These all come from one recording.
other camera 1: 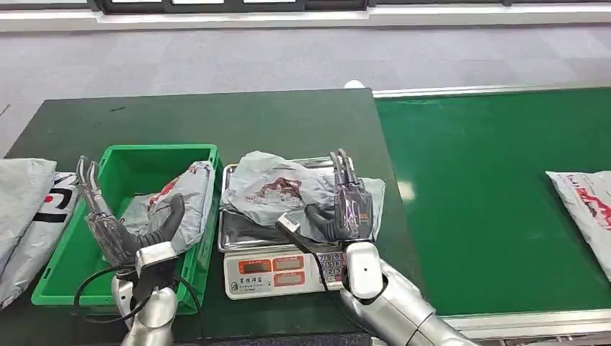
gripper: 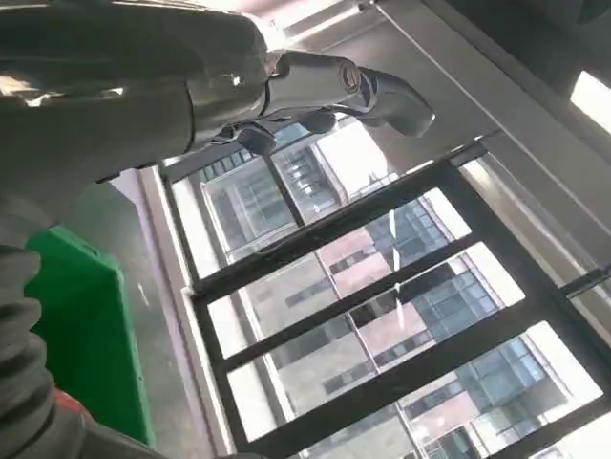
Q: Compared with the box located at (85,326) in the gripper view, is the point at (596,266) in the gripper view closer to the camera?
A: no
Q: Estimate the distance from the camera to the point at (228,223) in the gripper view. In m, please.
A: 3.43m
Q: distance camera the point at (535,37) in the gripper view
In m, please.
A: 2.79m
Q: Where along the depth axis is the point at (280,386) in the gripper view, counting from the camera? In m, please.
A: 2.64m
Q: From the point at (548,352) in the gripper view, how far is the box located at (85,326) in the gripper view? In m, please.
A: 2.49m
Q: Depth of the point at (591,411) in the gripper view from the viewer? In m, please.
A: 2.06m
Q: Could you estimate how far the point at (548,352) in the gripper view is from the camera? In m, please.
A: 2.24m
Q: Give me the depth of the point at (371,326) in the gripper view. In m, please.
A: 2.65m
